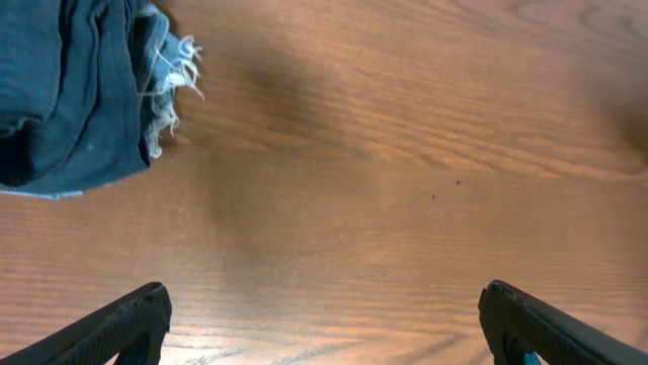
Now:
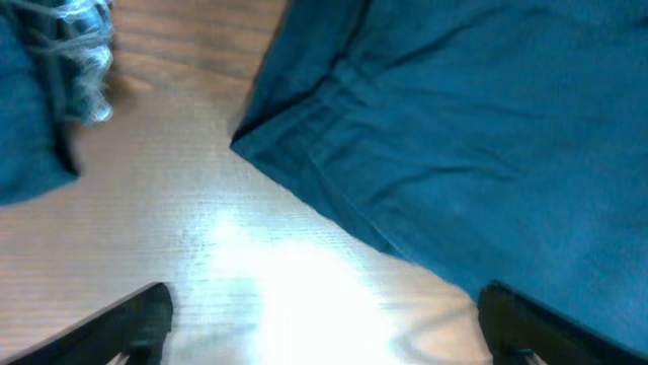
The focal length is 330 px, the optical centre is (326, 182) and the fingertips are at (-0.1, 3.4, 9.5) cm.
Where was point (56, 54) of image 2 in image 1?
[144, 99]
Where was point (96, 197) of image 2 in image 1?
[131, 216]
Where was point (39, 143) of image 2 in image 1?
[136, 141]
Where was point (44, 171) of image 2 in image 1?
[132, 157]
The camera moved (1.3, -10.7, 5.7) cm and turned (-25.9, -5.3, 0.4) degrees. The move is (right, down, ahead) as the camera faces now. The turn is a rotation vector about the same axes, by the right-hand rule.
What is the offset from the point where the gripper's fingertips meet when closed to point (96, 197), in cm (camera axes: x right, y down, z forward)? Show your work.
Match in image 1: (131, 216)
Lens distortion: small
Corrected for the turn = (131, 216) rotated by (25.9, 5.3, -0.4) degrees = (161, 65)
Parallax in y = 65 - 197 = -132 px
Pixels from centre = 65 - 182 = -117 px
Depth = (focal length * move down - pixels from centre * move ahead) / parallax = (330 * (-10.7) - (-117) * 5.7) / (-132) = (-3531 - (-666.9)) / (-132) = -2864.1 / (-132) = 21.7 cm
Right of the camera: about -15.3 cm
Down from the camera: about 0.9 cm
Offset = (right, down, depth) - fingertips = (-15.3, 0.9, 21.7) - (-0.1, 3.4, 9.5) = (-15.2, -2.5, 12.2) cm
Would the fingertips close on that exact spot? no
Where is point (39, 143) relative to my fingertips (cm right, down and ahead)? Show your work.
Match in image 1: (136, 141)
Lens distortion: small
Corrected for the turn = (136, 141) rotated by (25.9, 5.3, -0.4) degrees = (145, -23)
Parallax in y = -23 - 143 = -166 px
Pixels from centre = -23 - 182 = -205 px
Depth = (focal length * move down - pixels from centre * move ahead) / parallax = (330 * (-10.7) - (-205) * 5.7) / (-166) = (-3531 - (-1168.5)) / (-166) = -2362.5 / (-166) = 14.2 cm
Right of the camera: about -12.5 cm
Down from the camera: about -1.7 cm
Offset = (right, down, depth) - fingertips = (-12.5, -1.7, 14.2) - (-0.1, 3.4, 9.5) = (-12.4, -5.1, 4.7) cm
Would the fingertips close on that exact spot? no
